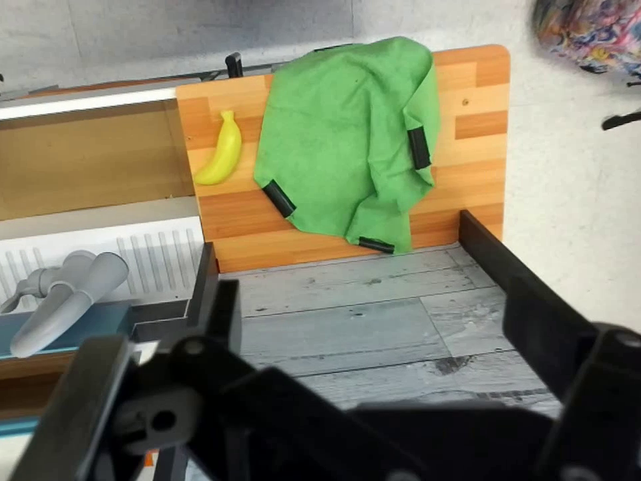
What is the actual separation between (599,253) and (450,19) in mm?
710

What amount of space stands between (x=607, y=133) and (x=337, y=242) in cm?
89.5

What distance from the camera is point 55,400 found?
9.1cm

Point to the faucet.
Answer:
(73, 294)

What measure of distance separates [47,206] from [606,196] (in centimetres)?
123.4

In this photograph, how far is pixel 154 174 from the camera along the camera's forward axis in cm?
68.6

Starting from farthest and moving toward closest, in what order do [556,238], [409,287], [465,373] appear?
[556,238]
[409,287]
[465,373]

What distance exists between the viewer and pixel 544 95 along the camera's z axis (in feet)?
3.765

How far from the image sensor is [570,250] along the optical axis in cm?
129.4

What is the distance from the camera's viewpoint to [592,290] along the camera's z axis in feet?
4.402

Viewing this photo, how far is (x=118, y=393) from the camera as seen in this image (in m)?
0.095

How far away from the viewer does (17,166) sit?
2.140ft

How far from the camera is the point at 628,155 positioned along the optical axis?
121.8 cm

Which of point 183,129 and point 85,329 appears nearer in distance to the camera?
point 85,329

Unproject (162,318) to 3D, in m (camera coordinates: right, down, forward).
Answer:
(-0.198, 0.098, 0.604)

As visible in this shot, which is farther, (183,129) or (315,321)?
(183,129)

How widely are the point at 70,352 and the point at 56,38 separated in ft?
2.682

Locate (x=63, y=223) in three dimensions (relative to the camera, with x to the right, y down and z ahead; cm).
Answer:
(-34.6, -2.3, 64.1)
